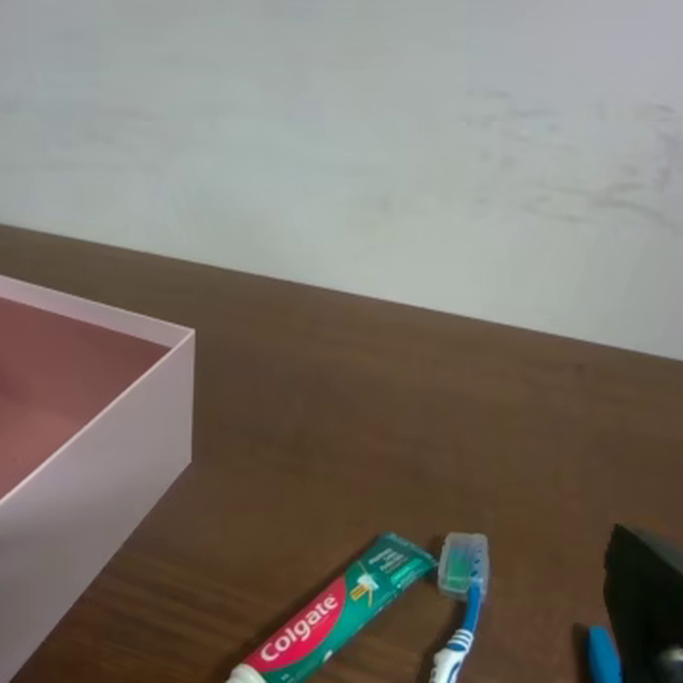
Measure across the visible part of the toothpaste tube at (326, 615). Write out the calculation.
Physical size ~ 2.3 cm
Opposite edges: (313, 600), (348, 640)
Apparent size = sqrt((348 - 313)**2 + (640 - 600)**2) = 53 px
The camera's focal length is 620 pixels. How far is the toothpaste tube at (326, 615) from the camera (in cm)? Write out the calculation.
Depth = focal length * physical size / apparent size = 620 * 2.3 / 53 = 26.9 cm
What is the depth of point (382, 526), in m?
0.349
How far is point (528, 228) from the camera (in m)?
0.564
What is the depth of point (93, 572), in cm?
29.5
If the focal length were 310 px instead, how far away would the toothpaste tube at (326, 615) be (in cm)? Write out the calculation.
Depth = focal length * physical size / apparent size = 310 * 2.3 / 53 = 13.5 cm
